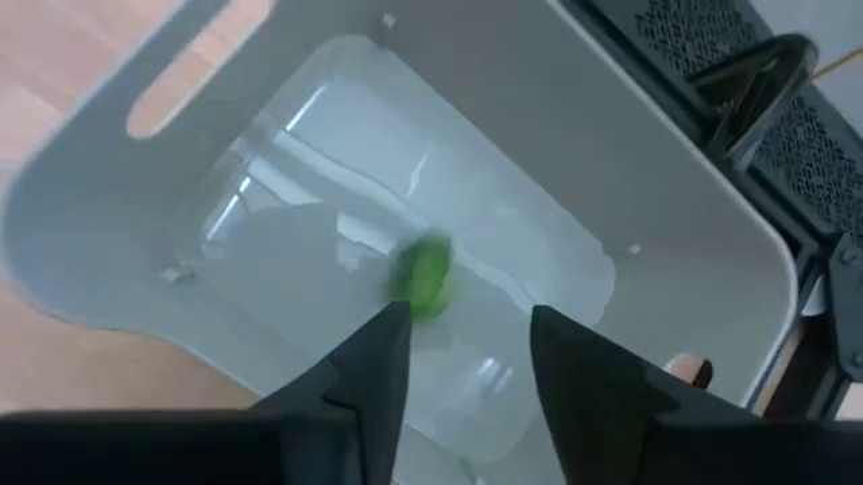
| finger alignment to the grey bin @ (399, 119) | left 3cm / up 4cm |
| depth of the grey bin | 19cm |
